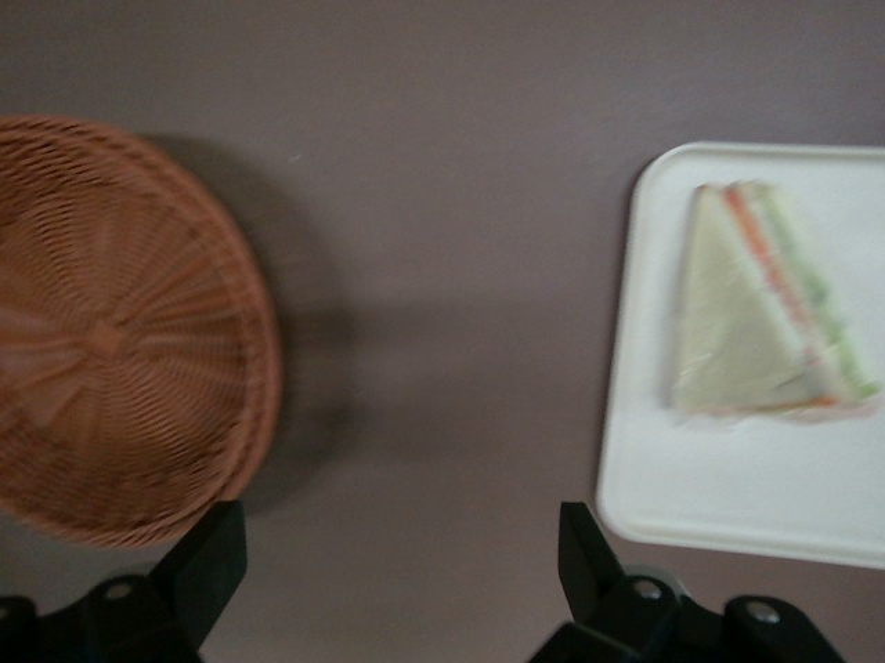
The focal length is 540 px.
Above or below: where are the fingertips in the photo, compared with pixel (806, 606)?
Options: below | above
above
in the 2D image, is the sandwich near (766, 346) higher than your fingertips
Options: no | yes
yes
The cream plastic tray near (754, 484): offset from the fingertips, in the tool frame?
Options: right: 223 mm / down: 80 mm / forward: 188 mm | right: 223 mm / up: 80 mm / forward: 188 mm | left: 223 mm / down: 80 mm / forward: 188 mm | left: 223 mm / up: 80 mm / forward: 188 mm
right: 223 mm / down: 80 mm / forward: 188 mm
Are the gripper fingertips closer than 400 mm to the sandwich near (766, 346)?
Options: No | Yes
Yes
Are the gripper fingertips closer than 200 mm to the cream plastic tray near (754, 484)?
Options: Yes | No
No
